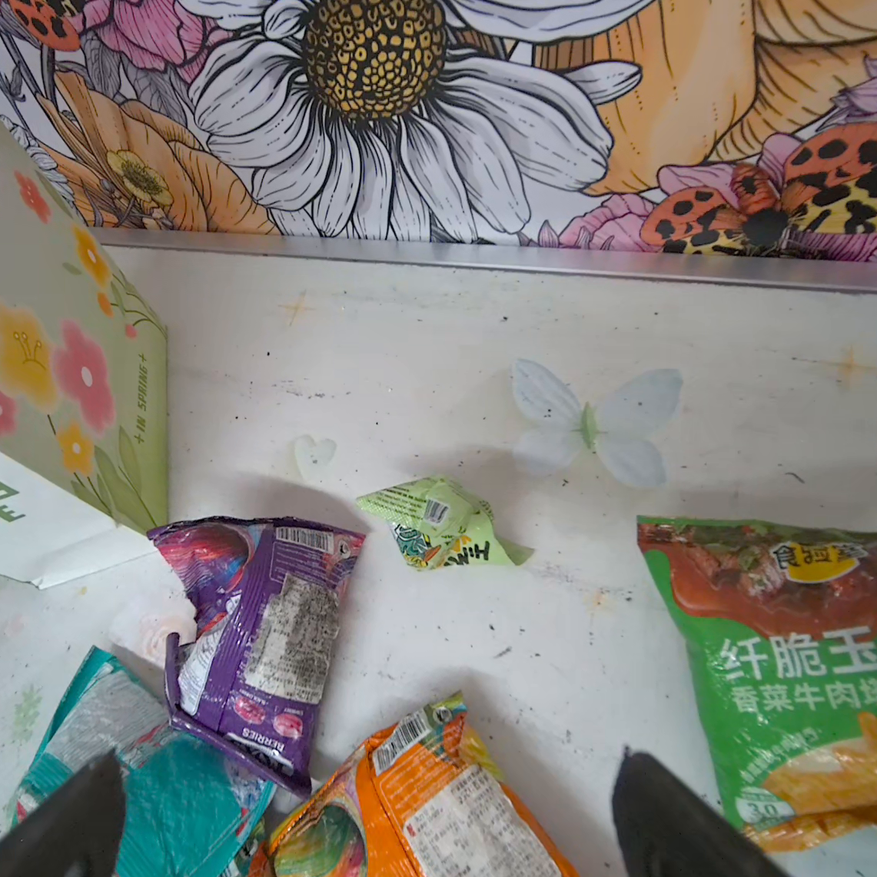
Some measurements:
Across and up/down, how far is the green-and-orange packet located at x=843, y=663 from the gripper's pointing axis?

It's 19.3 centimetres right and 6.4 centimetres down.

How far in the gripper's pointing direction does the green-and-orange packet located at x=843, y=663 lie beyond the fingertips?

About 9.2 centimetres along the axis.

